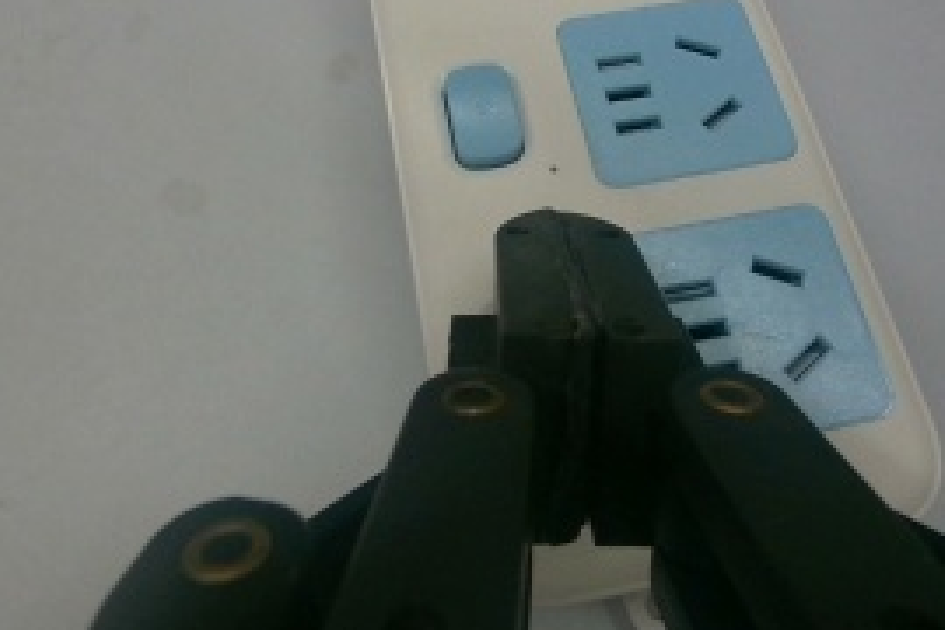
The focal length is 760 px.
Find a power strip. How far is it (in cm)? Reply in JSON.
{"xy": [659, 78], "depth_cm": 12.9}
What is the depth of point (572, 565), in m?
0.085
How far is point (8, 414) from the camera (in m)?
0.137
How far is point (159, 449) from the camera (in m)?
0.135
